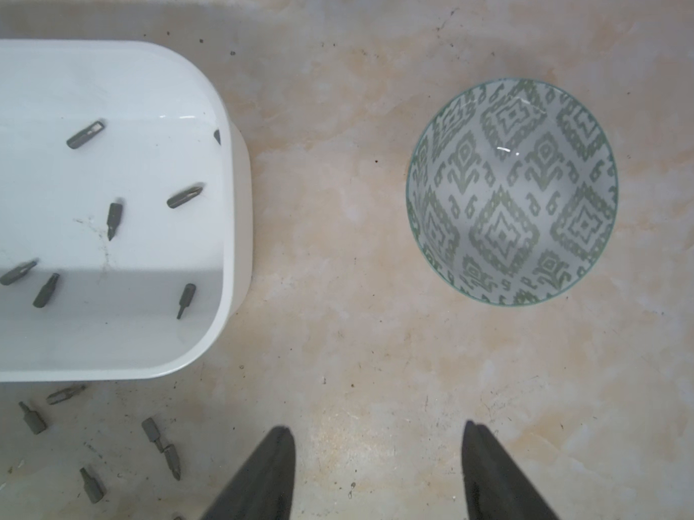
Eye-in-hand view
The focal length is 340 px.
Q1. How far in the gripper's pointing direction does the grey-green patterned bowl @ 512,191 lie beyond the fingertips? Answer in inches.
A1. 6.2

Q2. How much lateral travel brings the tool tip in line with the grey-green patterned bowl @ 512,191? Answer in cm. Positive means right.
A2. 8.9

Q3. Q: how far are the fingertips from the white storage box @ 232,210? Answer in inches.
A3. 5.1

